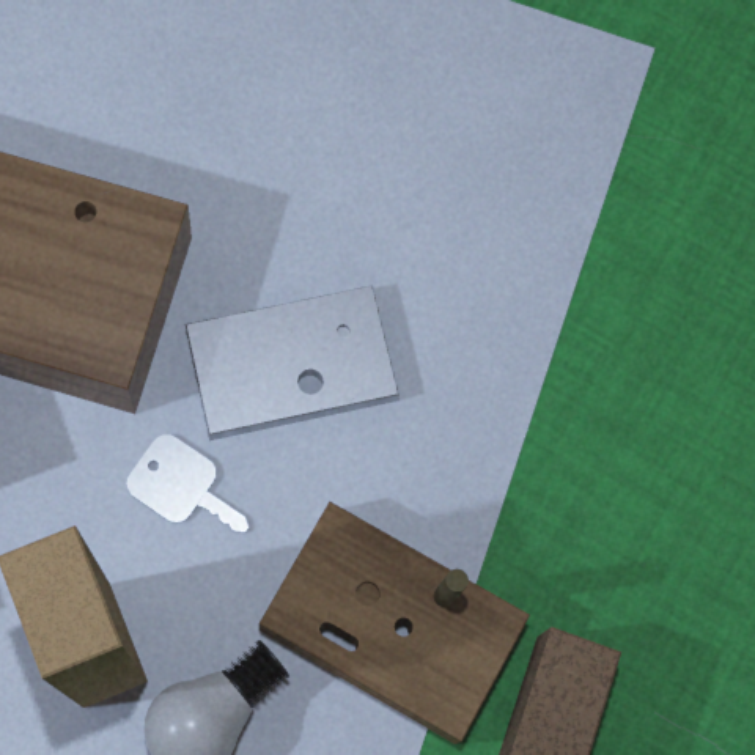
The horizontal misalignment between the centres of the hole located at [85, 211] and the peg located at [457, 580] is 0.18 meters.
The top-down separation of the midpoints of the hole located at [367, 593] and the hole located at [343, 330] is 0.10 meters.
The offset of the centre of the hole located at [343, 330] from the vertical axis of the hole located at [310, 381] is 0.02 meters.
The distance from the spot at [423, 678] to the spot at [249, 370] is 0.12 meters.
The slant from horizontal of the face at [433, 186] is 0°.
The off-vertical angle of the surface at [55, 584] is 90°.
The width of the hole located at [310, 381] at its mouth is 0.01 meters.
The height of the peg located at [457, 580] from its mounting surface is 0.04 meters.
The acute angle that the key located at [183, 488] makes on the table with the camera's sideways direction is 34°.
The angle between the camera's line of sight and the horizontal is 75°.
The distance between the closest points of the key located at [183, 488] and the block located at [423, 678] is 0.02 meters.
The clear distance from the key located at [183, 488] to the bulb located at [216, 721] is 0.04 meters.
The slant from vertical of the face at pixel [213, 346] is 90°.
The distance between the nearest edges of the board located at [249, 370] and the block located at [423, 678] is 0.03 meters.
